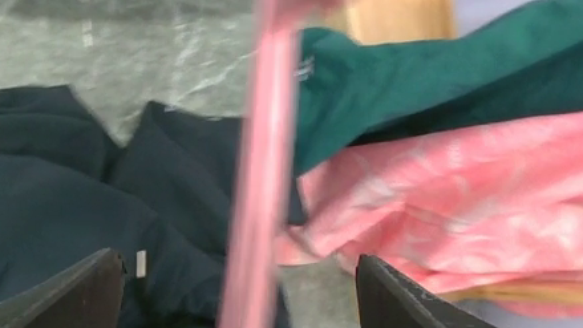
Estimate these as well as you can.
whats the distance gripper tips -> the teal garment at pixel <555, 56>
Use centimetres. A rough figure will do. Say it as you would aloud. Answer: thirty-three centimetres
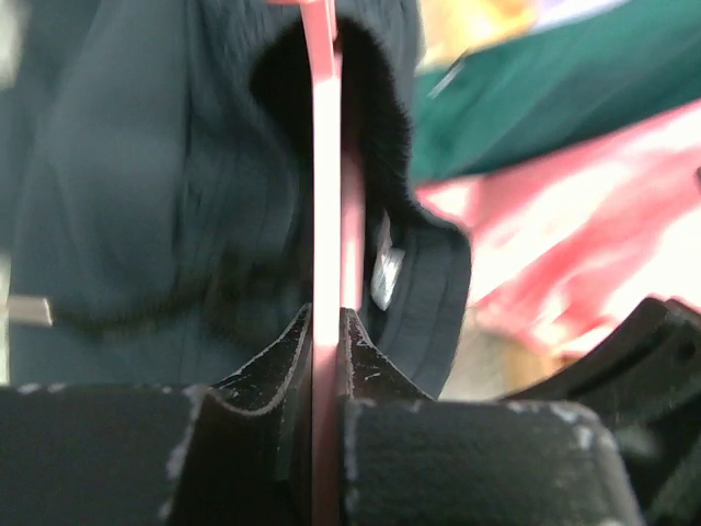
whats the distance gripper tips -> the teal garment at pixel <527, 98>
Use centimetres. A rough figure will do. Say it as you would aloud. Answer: twenty-seven centimetres
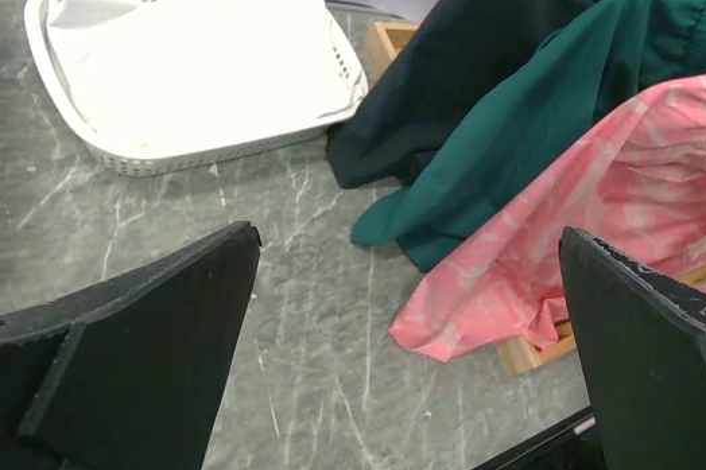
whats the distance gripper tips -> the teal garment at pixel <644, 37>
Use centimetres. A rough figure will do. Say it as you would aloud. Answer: thirty-nine centimetres
